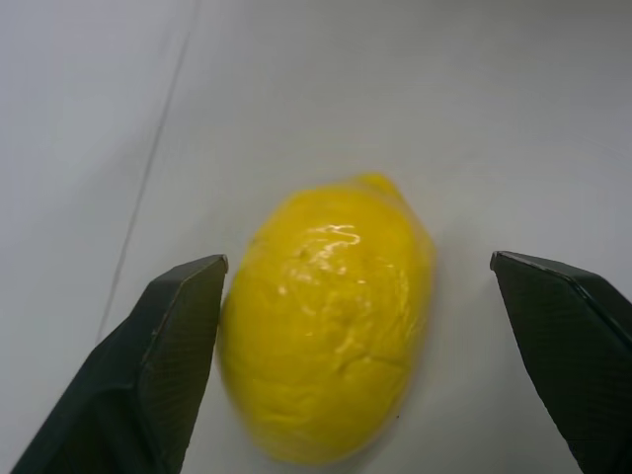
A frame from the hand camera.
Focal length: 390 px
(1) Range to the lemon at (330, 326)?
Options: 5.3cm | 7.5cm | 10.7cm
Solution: 7.5cm
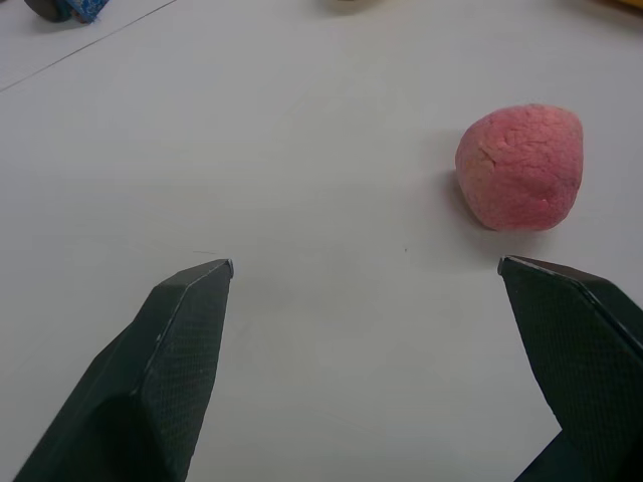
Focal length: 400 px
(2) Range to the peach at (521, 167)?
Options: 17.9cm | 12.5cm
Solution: 17.9cm
